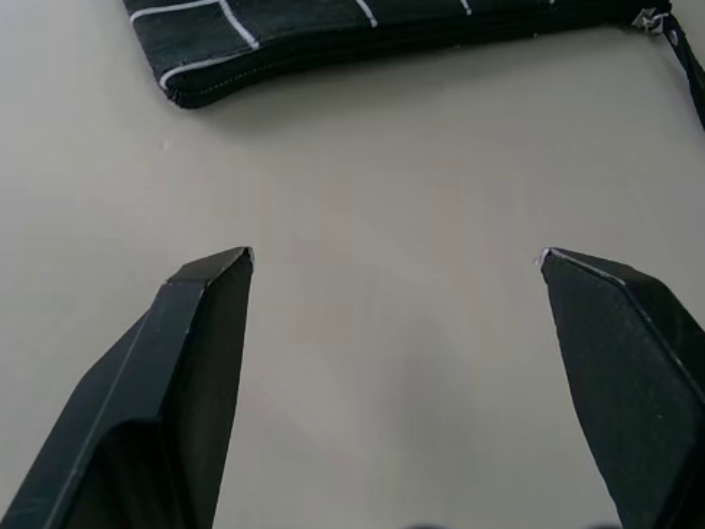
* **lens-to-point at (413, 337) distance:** 0.149 m
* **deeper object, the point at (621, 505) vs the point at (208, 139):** the point at (208, 139)
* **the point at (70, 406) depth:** 0.063 m
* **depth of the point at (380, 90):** 0.197 m
